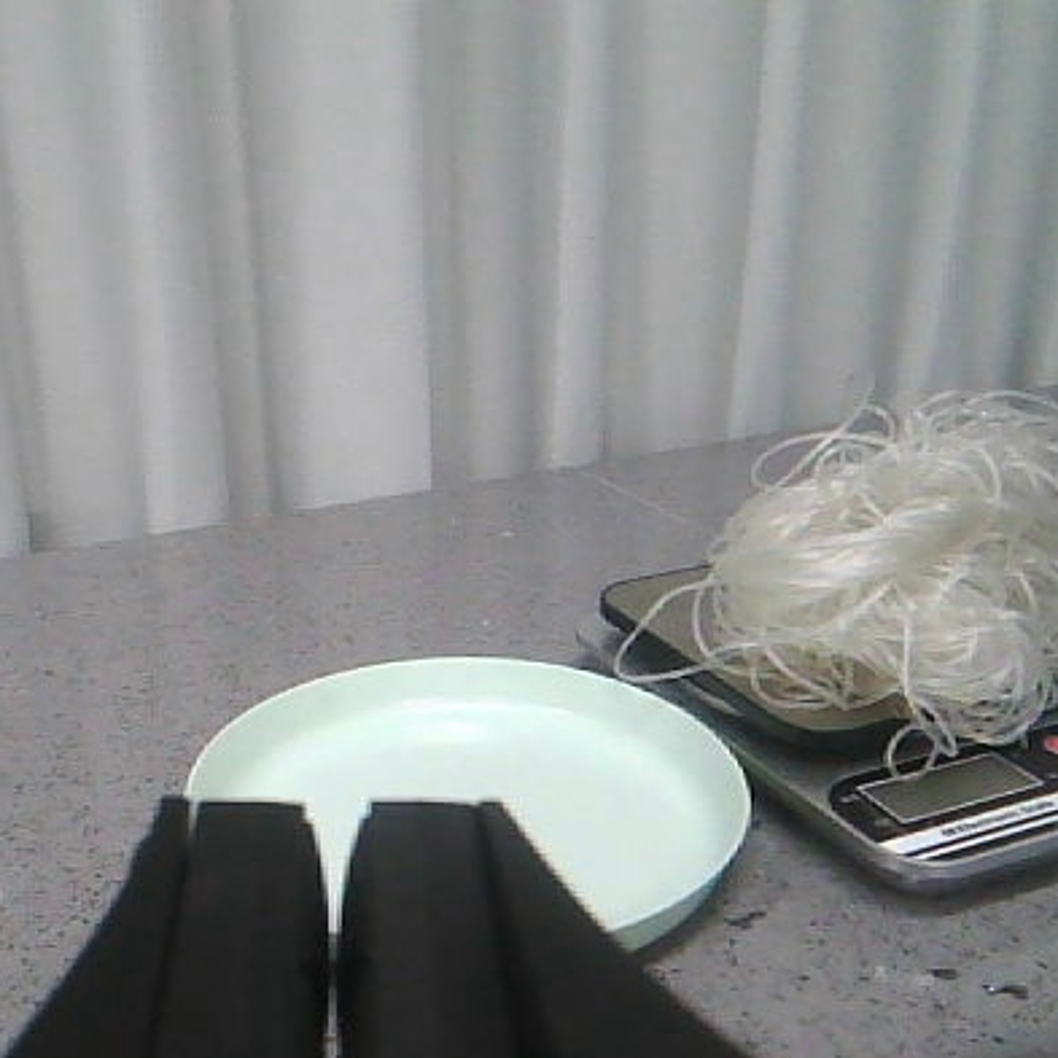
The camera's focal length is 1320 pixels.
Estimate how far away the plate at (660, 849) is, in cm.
42.6
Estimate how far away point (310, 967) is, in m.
0.09
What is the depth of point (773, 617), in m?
0.43
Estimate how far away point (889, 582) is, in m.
0.42
